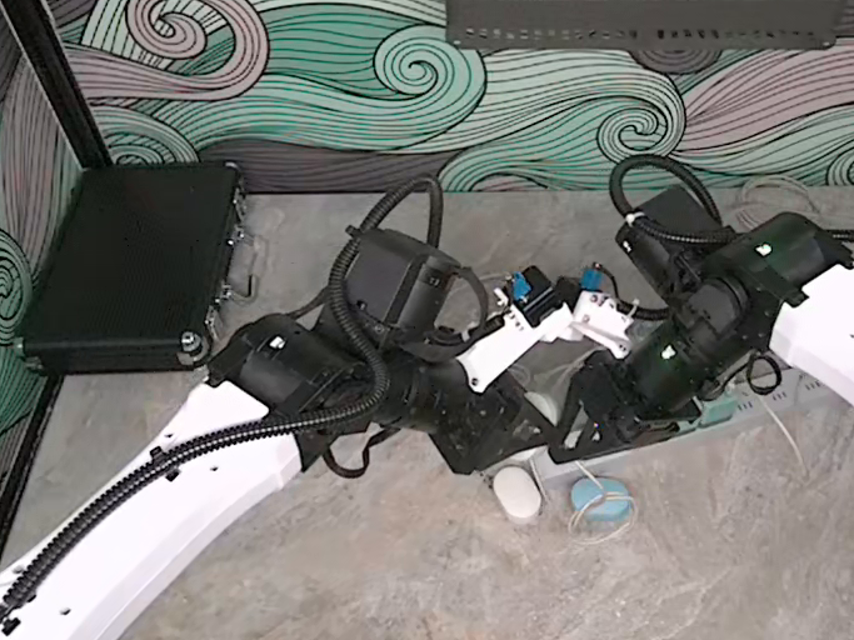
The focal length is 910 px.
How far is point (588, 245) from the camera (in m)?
1.186
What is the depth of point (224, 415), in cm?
49.9
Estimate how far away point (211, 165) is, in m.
1.210
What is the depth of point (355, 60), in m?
1.120
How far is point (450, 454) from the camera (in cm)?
65.3
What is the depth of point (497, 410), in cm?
63.1
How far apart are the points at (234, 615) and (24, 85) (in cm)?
65.7
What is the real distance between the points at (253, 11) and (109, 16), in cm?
16.9
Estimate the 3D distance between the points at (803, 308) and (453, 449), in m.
0.264
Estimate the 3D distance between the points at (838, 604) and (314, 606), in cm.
50.9
